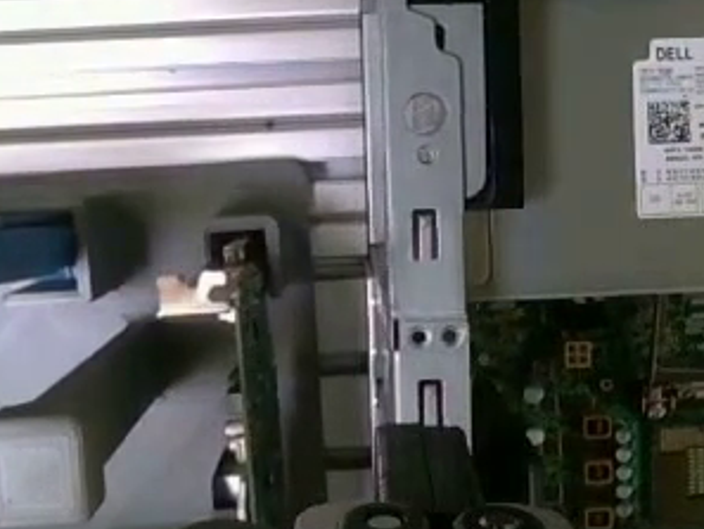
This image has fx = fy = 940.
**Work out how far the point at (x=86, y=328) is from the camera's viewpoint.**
37.6 cm.

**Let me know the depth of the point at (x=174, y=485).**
38.4 cm.

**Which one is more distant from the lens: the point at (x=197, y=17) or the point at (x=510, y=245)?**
The point at (x=197, y=17).

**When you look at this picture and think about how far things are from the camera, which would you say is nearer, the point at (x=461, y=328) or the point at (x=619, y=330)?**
The point at (x=461, y=328).

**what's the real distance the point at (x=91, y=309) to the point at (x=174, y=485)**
7.8 cm.

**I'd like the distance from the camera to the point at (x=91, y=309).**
37.5 cm.

